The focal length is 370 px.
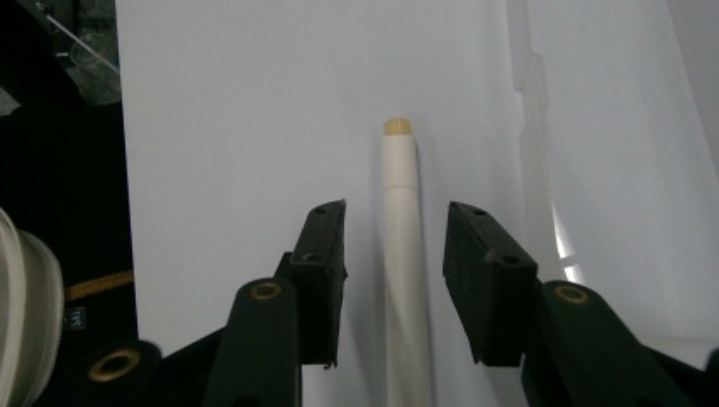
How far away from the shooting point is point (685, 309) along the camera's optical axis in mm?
117

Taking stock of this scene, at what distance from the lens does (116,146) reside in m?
0.282

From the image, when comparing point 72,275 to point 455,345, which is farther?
point 72,275

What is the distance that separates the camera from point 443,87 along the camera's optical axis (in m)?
0.152

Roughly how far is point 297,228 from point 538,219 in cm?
8.6

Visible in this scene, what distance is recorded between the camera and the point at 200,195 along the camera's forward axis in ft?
0.468

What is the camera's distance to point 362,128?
148mm

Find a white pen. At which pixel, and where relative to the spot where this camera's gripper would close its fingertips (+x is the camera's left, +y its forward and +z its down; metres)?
[401, 255], offset (-0.005, 0.012, 0.011)

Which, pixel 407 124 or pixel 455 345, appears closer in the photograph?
pixel 455 345

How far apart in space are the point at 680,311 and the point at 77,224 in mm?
333

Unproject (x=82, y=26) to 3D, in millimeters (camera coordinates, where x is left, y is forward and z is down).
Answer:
(860, 1137, -550)

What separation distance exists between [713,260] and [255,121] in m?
0.172

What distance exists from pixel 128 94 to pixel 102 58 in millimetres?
1149

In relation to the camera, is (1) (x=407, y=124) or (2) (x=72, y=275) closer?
(1) (x=407, y=124)

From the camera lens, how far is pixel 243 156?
0.483 feet

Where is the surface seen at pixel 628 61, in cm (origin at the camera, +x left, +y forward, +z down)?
(-11.1, 15.1, -5.8)

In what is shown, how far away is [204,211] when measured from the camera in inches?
5.52

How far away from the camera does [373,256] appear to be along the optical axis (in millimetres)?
130
